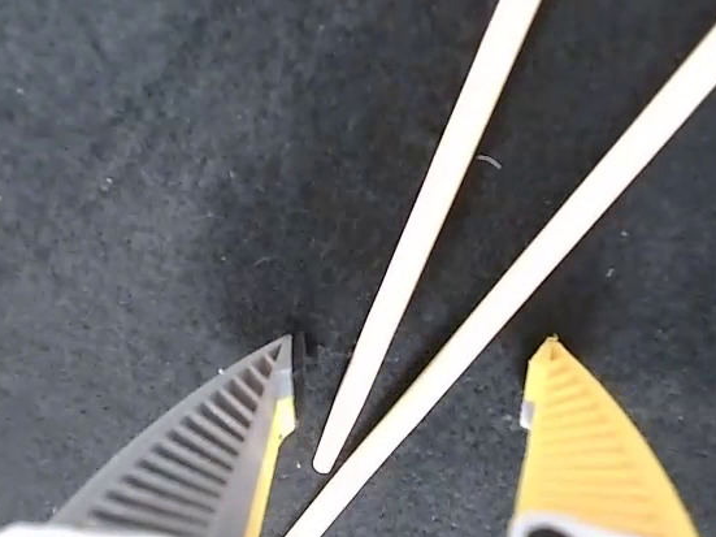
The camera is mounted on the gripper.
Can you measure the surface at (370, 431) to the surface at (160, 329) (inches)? 1.9 in.
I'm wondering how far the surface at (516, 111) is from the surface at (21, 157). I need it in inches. 3.6 in.
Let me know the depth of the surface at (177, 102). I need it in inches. 4.1 in.
